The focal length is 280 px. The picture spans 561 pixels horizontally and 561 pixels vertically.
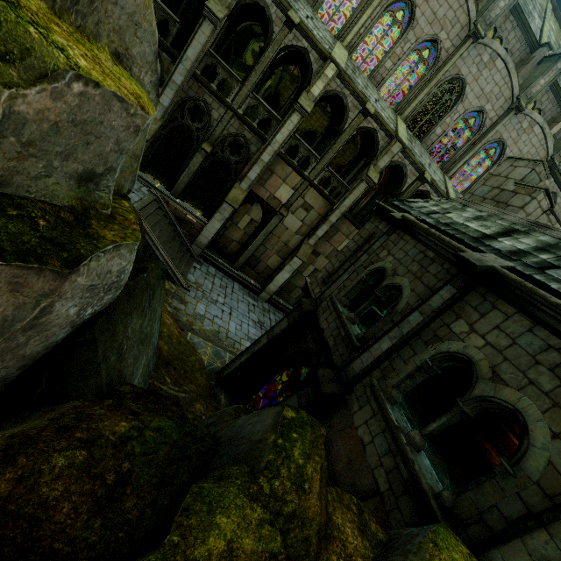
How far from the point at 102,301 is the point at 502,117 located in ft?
90.4

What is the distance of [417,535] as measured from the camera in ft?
11.0

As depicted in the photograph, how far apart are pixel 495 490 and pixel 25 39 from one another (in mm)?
7046

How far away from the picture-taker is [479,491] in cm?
407

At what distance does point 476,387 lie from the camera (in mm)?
4832

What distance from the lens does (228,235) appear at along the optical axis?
64.8 feet

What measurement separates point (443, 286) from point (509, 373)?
7.28 ft

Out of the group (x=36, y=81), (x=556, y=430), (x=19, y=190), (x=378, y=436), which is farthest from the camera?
(x=378, y=436)

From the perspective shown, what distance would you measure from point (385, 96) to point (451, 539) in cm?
4019

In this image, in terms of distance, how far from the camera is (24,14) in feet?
6.96

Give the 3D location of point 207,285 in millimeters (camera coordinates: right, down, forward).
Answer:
(-4579, 302, 17547)

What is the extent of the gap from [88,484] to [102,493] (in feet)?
0.55

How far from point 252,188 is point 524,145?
2145 cm

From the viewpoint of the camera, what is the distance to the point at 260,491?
9.01 ft

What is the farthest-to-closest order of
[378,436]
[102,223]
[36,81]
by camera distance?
[378,436]
[102,223]
[36,81]

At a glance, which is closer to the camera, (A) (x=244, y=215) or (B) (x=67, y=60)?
(B) (x=67, y=60)

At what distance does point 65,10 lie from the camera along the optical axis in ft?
8.87

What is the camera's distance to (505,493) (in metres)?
3.84

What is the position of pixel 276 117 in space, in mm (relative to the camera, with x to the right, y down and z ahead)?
(-232, -9583, 16531)

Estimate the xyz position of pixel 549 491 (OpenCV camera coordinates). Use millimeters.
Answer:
(3407, 2673, 3557)

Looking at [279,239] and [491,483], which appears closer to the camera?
[491,483]

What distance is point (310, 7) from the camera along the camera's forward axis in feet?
54.1

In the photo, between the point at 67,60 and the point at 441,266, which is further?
the point at 441,266
